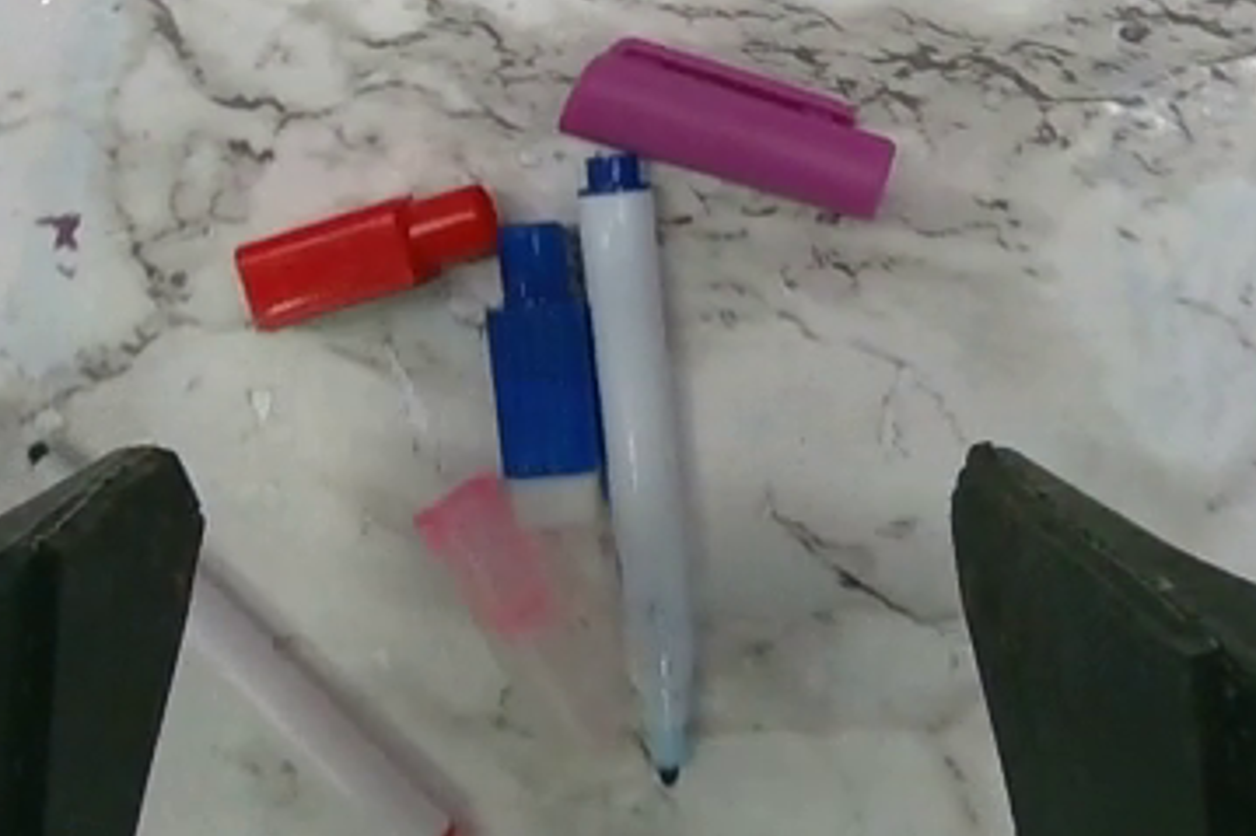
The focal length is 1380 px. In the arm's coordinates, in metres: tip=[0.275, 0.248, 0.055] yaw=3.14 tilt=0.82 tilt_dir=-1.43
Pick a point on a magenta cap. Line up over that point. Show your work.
Magenta cap: pixel (659, 103)
Where the gripper would land: (615, 438)
Gap right in the image ≈ 0.007 m
Gap up in the image ≈ 0.044 m
Image right, in the arm's axes = (cos(yaw), sin(yaw)) = (cos(3.14), sin(3.14)) = (-1.000, 0.002)
Image up, in the arm's axes = (-sin(yaw), cos(yaw)) = (-0.002, -1.000)
Move = gap right * image right + gap up * image up = 0.007 * (-1.000, 0.002) + 0.044 * (-0.002, -1.000) = (-0.007, -0.044) m
New position = tip + move = (0.275, 0.248) + (-0.007, -0.044) = (0.268, 0.204) m
Length of the move = sqrt((-0.007)^2 + (-0.044)^2) = 0.045 m
Lined up before the move (within 0.02 m)? 0.045 >= 0.02, so no
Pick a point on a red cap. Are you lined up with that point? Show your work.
Red cap: pixel (372, 253)
Where the gripper would land: (615, 438)
Gap right in the image ≈ -0.031 m
Gap up in the image ≈ 0.025 m
Image right, in the arm's axes = (cos(yaw), sin(yaw)) = (cos(3.14), sin(3.14)) = (-1.000, 0.002)
Image up, in the arm's axes = (-sin(yaw), cos(yaw)) = (-0.002, -1.000)
Move = gap right * image right + gap up * image up = -0.031 * (-1.000, 0.002) + 0.025 * (-0.002, -1.000) = (0.031, -0.025) m
New position = tip + move = (0.275, 0.248) + (0.031, -0.025) = (0.306, 0.223) m
Length of the move = sqrt(0.031^2 + (-0.025)^2) = 0.040 m
Lined up (within 0.02 m)? 0.040 >= 0.02, so no
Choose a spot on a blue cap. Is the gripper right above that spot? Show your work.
Blue cap: pixel (544, 334)
Where the gripper would land: (615, 438)
Gap right in the image ≈ -0.009 m
Gap up in the image ≈ 0.014 m
Image right, in the arm's axes = (cos(yaw), sin(yaw)) = (cos(3.14), sin(3.14)) = (-1.000, 0.002)
Image up, in the arm's axes = (-sin(yaw), cos(yaw)) = (-0.002, -1.000)
Move = gap right * image right + gap up * image up = -0.009 * (-1.000, 0.002) + 0.014 * (-0.002, -1.000) = (0.009, -0.014) m
New position = tip + move = (0.275, 0.248) + (0.009, -0.014) = (0.284, 0.234) m
Length of the move = sqrt(0.009^2 + (-0.014)^2) = 0.017 m
Lined up (within 0.02 m)? 0.017 < 0.02, so yes
